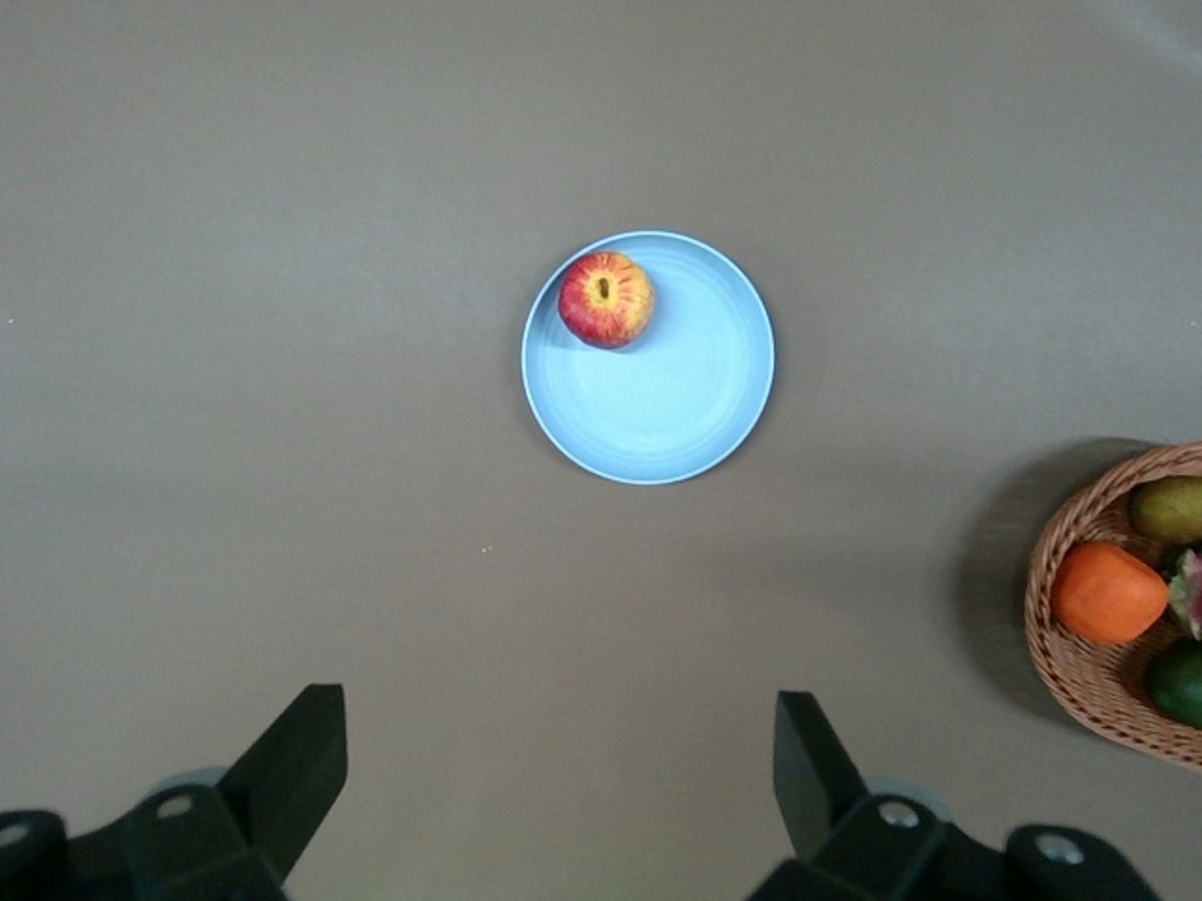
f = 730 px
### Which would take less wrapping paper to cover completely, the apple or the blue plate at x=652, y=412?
The apple

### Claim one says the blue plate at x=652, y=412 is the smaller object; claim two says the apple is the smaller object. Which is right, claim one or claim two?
Claim two

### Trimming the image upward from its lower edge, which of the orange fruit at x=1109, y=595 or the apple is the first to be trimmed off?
The orange fruit

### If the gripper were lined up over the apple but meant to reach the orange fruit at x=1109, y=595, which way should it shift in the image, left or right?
Right

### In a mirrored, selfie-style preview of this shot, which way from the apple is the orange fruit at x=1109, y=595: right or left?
Left

